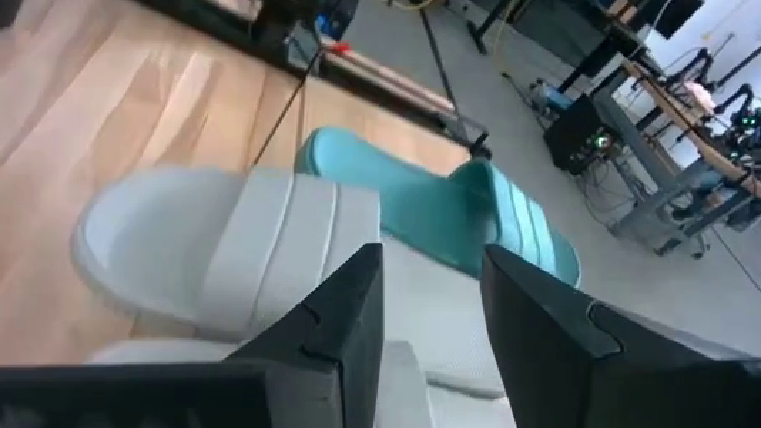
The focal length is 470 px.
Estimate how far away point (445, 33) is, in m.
4.34
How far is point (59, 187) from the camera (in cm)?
38.7
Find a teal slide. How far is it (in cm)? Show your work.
Position in the image: (451, 214)
Edge pixels: (312, 133), (579, 272)
Span in pixels = √((579 - 312)² + (272 - 133)²) = 301 px
True span ≈ 23.0 cm
Distance from the camera = focal length × true span / span in pixels = 470 × 23.0 / 301 = 35.9 cm
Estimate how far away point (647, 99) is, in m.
3.62
